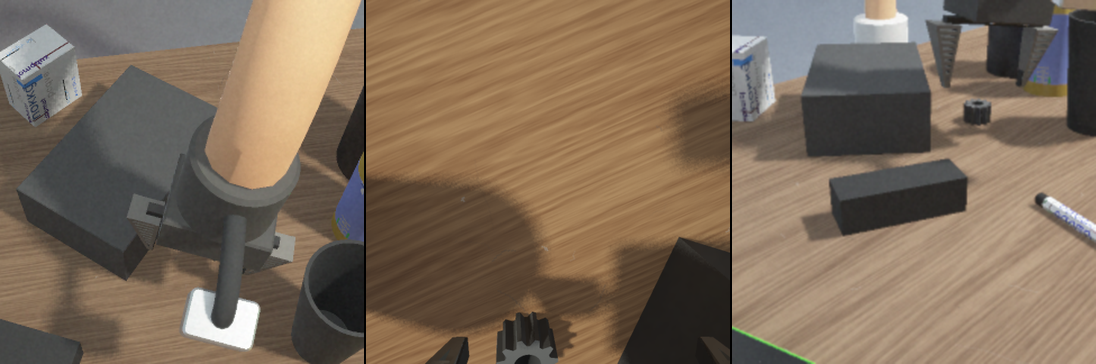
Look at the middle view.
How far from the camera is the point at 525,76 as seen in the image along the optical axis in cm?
12.7

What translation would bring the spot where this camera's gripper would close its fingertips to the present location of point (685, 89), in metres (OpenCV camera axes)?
(0.048, -0.095, 0.032)

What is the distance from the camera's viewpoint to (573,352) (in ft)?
0.552

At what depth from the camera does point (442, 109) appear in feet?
0.417

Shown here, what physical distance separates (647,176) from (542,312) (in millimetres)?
85

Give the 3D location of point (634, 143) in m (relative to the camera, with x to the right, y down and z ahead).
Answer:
(0.038, -0.017, 0.141)

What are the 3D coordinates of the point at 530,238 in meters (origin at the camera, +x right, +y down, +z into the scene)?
(-0.008, 0.026, 0.147)

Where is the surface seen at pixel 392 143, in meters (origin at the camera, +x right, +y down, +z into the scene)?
(-0.062, -0.016, 0.128)

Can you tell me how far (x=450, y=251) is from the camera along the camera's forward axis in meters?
0.144

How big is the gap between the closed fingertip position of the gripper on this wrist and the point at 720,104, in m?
0.116

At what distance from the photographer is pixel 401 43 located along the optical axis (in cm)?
11.9

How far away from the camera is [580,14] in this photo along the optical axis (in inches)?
4.86

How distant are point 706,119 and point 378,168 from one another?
0.142m

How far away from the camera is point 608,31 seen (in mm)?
127

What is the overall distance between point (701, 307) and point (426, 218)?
12.1 cm

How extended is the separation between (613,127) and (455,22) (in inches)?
2.95

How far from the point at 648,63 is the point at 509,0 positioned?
0.199 ft

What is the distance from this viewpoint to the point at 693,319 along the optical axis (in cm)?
13.1

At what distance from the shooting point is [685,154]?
0.145 m

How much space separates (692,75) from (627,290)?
0.107 metres
